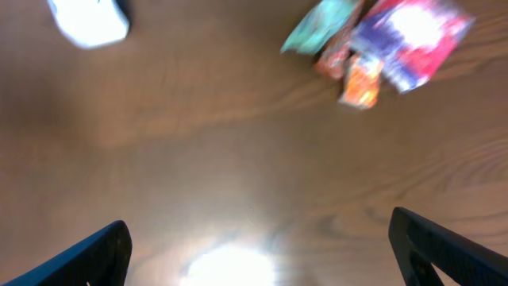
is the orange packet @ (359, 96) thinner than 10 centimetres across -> Yes
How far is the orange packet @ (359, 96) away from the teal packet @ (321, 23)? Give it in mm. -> Approx. 128 millimetres
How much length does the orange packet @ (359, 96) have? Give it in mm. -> Approx. 84 millimetres
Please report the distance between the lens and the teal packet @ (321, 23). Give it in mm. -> Approx. 399 millimetres
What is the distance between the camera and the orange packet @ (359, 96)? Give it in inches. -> Approx. 15.8 inches
